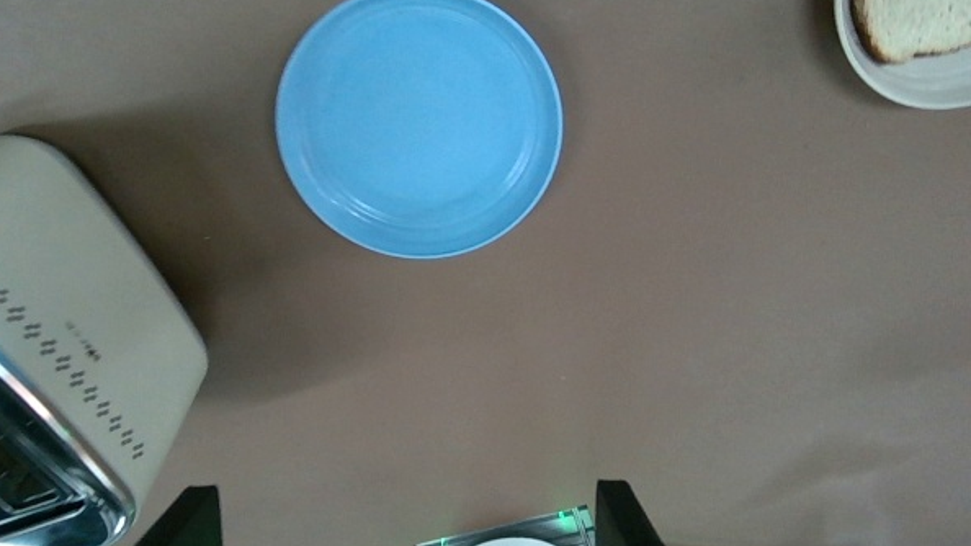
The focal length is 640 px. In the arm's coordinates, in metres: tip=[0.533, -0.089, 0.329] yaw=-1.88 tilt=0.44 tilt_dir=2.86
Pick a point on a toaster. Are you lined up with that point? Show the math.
Toaster: at (64, 355)
Where the gripper would land: (428, 109)
Gap right in the picture ≈ -0.224 m
Gap up in the picture ≈ -0.104 m
Picture right, in the arm's axes = (cos(yaw), sin(yaw)) = (cos(-1.88), sin(-1.88)) = (-0.304, -0.953)
Picture up, in the arm's axes = (-sin(yaw), cos(yaw)) = (0.953, -0.304)
Move = gap right × picture right + gap up × picture up = -0.224 × (-0.304, -0.953) + (-0.104) × (0.953, -0.304) = (-0.031, 0.245) m
New position = tip + move = (0.533, -0.089) + (-0.031, 0.245) = (0.502, 0.156) m
Distance to move = √((-0.031)² + 0.245²) = 0.247 m
Lined up (within 0.02 m)? 0.247 ≥ 0.02, so no
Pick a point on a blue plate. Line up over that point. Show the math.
Blue plate: at (420, 126)
Where the gripper would land: (428, 109)
Gap right in the picture ≈ -0.006 m
Gap up in the picture ≈ -0.013 m
Picture right, in the arm's axes = (cos(yaw), sin(yaw)) = (cos(-1.88), sin(-1.88)) = (-0.304, -0.953)
Picture up, in the arm's axes = (-sin(yaw), cos(yaw)) = (0.953, -0.304)
Move = gap right × picture right + gap up × picture up = -0.006 × (-0.304, -0.953) + (-0.013) × (0.953, -0.304) = (-0.011, 0.010) m
New position = tip + move = (0.533, -0.089) + (-0.011, 0.010) = (0.522, -0.079) m
Distance to move = √((-0.011)² + 0.010²) = 0.015 m
Lined up before the move (within 0.02 m)? 0.015 < 0.02, so yes
